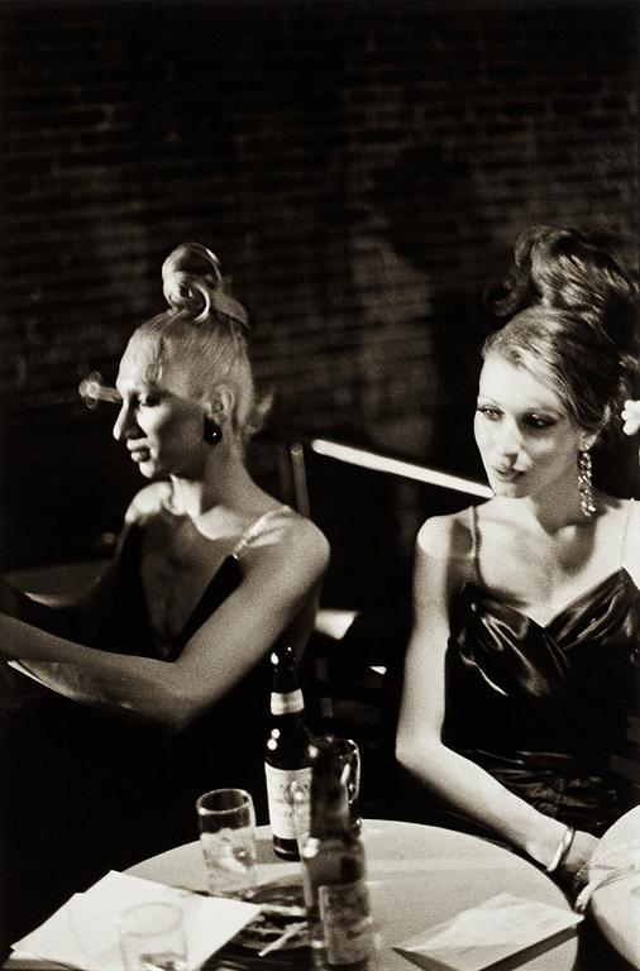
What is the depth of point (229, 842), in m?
2.186
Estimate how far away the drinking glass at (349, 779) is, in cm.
224.8
